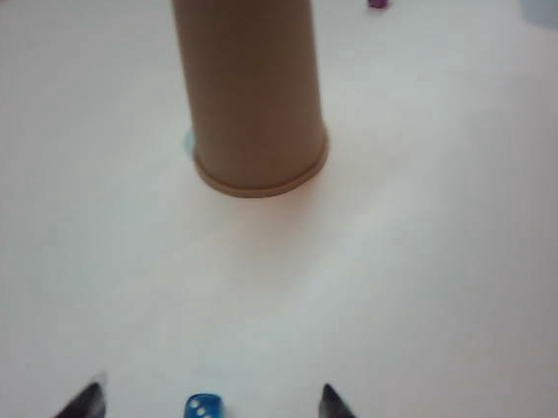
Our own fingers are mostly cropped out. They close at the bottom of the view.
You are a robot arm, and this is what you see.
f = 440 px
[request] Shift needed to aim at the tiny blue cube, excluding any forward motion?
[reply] 0.7 centimetres left, 4.5 centimetres down
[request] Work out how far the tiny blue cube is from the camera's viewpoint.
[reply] 14.7 centimetres
